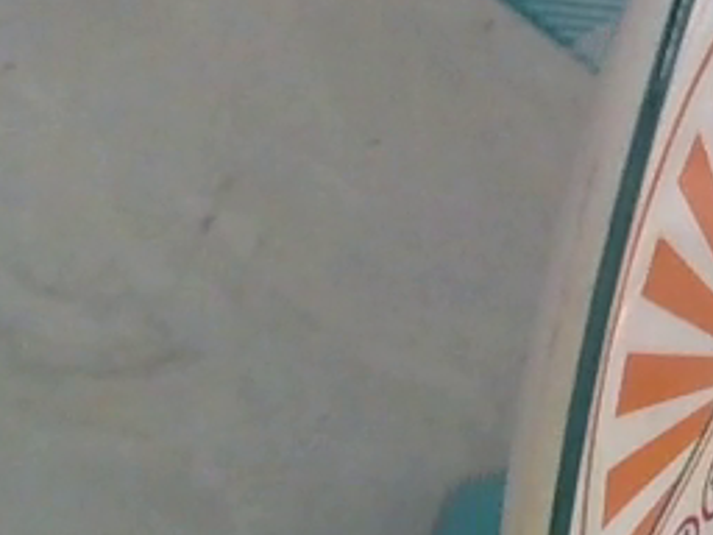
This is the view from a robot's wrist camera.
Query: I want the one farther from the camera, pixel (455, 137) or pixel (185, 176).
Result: Pixel (455, 137)
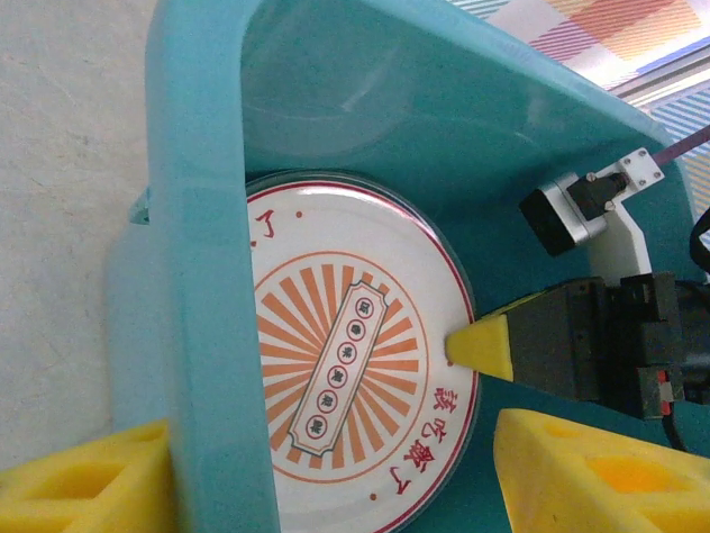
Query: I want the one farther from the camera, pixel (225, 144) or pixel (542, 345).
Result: Pixel (542, 345)
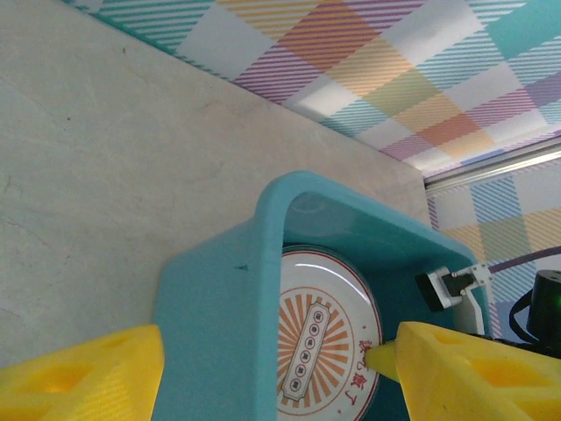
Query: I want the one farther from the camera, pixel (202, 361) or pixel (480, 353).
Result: Pixel (202, 361)
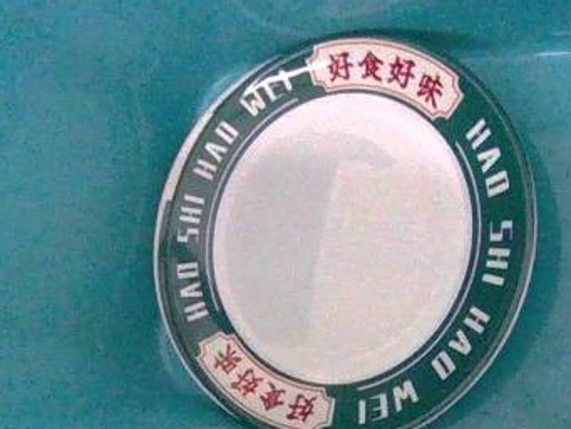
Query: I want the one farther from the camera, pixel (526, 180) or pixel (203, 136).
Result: Pixel (203, 136)
